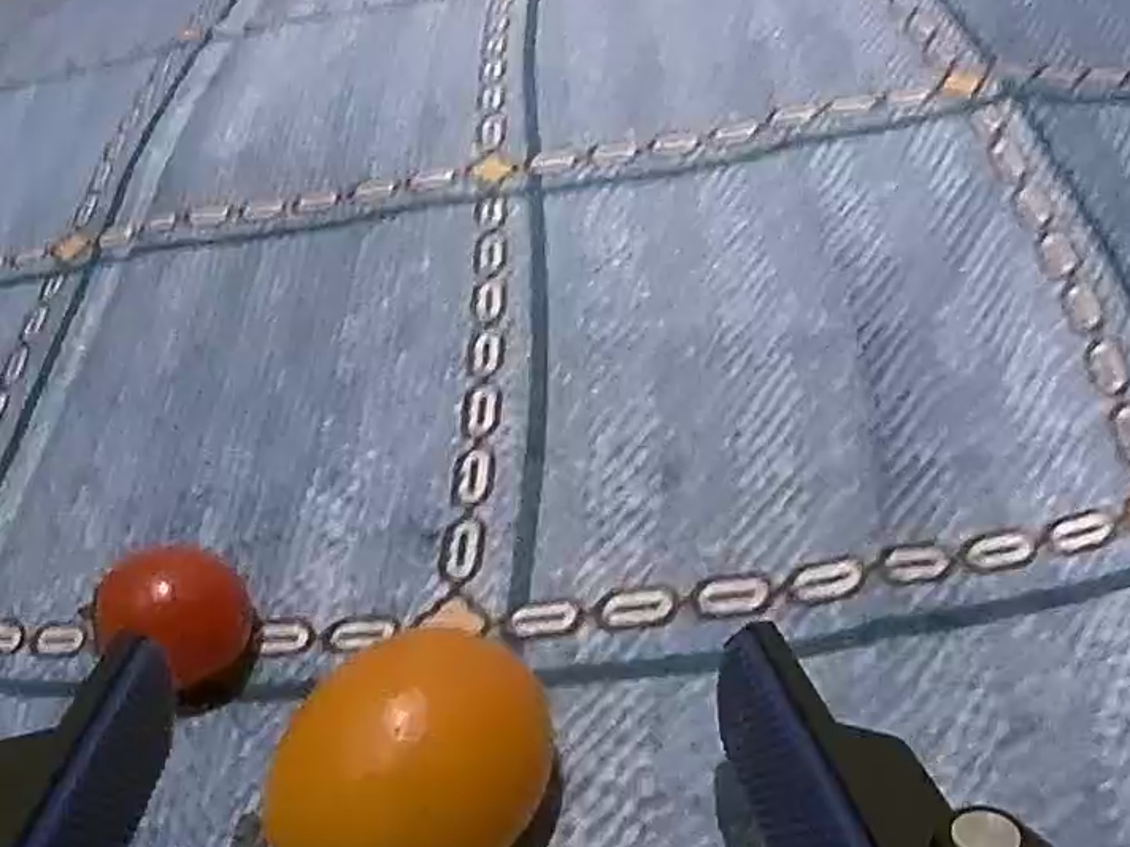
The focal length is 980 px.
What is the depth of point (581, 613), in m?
0.159
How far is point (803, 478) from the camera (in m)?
0.163
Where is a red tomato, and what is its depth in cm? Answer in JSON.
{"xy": [172, 613], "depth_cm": 15.5}
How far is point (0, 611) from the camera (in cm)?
18.6
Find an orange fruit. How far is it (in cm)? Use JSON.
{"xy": [410, 771], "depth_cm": 11.8}
